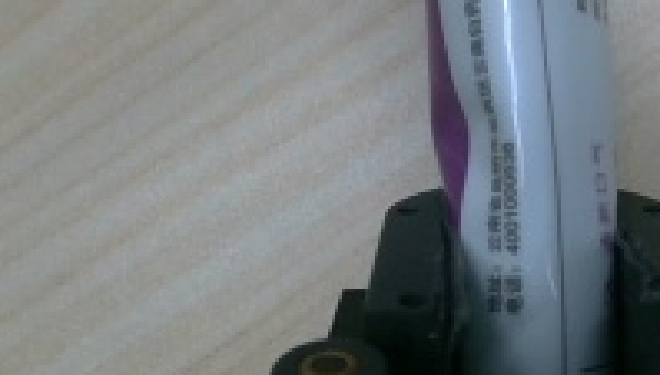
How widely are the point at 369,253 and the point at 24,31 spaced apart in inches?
2.98

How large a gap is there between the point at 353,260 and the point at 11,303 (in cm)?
6.3

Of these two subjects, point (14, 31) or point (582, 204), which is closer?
point (582, 204)

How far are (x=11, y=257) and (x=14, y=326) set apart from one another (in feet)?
0.041

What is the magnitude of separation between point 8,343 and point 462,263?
9.4 cm

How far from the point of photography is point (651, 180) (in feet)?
0.355

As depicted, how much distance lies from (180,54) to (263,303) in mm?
46

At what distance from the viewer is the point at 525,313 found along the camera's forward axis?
0.078m

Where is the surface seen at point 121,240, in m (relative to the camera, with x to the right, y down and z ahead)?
(-0.036, 0.009, 0.135)

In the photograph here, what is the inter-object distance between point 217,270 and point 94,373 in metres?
0.029

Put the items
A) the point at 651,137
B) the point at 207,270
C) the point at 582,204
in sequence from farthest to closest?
the point at 207,270 → the point at 651,137 → the point at 582,204

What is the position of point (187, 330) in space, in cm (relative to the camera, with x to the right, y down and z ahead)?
(-2.4, 2.5, 13.1)

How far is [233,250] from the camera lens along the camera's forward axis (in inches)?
5.07

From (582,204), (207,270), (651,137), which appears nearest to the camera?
(582,204)

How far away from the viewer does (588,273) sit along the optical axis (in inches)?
3.05

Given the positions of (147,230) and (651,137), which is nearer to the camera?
(651,137)

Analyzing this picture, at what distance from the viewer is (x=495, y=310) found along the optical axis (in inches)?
3.13

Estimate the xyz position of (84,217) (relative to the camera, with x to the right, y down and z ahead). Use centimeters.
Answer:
(-4.2, 0.5, 13.8)

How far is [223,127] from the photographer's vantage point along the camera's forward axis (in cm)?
13.1

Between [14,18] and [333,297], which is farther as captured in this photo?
[14,18]

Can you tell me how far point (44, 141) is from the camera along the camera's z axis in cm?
14.1

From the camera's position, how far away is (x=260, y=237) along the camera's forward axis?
128 millimetres

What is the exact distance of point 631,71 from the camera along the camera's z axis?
11.0 centimetres
